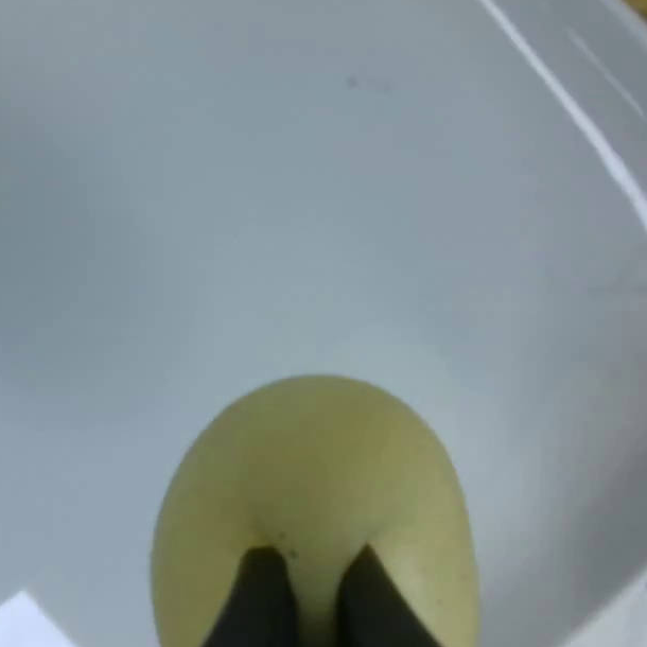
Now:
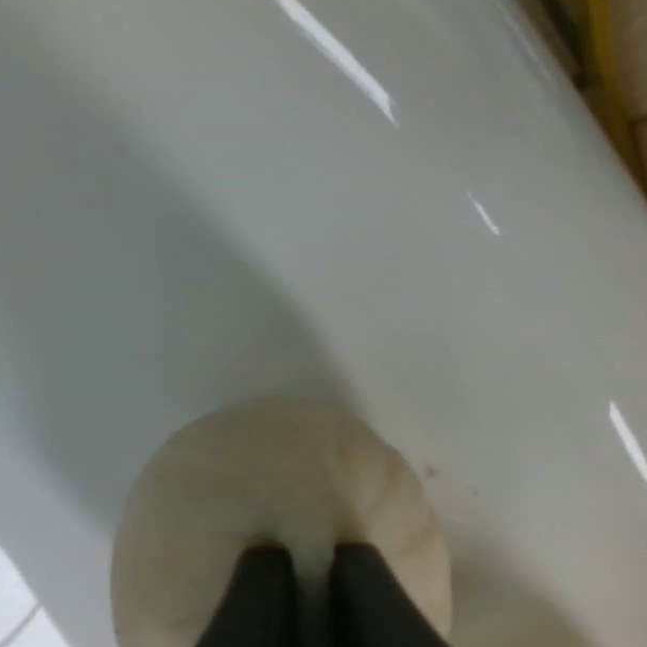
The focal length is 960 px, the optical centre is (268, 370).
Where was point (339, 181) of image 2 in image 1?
out of view
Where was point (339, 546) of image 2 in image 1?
on the gripper
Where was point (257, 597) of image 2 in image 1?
on the gripper
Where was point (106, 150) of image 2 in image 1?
out of view
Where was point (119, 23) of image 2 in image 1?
out of view
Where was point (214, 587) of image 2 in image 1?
moved
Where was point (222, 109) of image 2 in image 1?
out of view
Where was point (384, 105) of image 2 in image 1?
out of view
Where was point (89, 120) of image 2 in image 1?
out of view
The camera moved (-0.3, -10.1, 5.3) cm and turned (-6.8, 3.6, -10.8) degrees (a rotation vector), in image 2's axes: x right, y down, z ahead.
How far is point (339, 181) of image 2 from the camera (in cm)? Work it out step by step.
Match in image 1: out of view, so can't triangulate
Depth ≈ 15.9 cm
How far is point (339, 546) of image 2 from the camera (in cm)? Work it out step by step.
Match in image 1: it moves with the camera, so can't triangulate
Depth ≈ 11.6 cm
